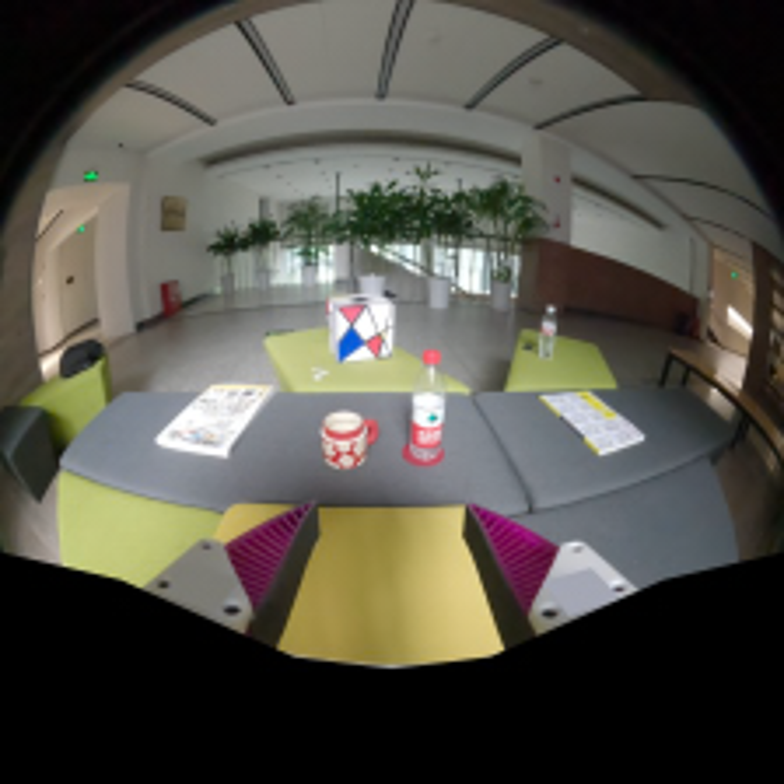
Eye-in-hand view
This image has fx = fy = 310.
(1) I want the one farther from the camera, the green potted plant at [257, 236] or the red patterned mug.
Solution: the green potted plant
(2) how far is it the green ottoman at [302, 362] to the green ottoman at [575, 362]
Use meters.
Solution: approximately 1.183 m
